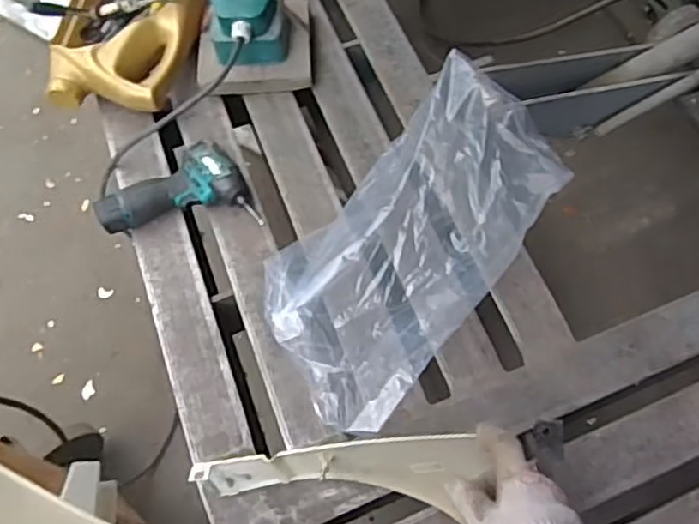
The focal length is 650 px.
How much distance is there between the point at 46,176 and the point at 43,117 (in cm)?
19.0

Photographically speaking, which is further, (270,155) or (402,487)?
(270,155)

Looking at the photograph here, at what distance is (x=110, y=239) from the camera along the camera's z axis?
5.306ft

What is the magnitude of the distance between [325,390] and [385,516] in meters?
0.258

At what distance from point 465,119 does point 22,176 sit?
51.82 inches

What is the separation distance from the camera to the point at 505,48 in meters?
1.789

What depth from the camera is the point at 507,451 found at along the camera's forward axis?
0.545 metres

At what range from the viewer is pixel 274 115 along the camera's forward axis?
1.090 m

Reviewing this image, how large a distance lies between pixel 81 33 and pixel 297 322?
691mm

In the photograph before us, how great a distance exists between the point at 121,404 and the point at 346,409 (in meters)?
0.797

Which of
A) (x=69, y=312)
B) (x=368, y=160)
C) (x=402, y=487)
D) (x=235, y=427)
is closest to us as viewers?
(x=402, y=487)

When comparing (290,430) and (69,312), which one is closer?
(290,430)

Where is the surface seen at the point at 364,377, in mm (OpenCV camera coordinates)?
(22, 153, 864)

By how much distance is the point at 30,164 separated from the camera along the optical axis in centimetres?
176.0

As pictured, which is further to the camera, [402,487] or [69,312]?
[69,312]

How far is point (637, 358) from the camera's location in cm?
86.9

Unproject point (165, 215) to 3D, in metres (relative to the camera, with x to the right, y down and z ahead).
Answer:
(-0.277, -0.071, 1.026)

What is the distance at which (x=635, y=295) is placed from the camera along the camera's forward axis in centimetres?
158.4

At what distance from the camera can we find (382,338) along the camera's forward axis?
2.890 ft

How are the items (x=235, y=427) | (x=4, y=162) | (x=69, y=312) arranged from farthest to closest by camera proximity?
(x=4, y=162) > (x=69, y=312) > (x=235, y=427)

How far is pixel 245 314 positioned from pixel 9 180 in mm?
1102

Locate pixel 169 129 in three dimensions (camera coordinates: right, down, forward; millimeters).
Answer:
(-290, -217, 1092)

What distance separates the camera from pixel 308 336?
2.855 feet
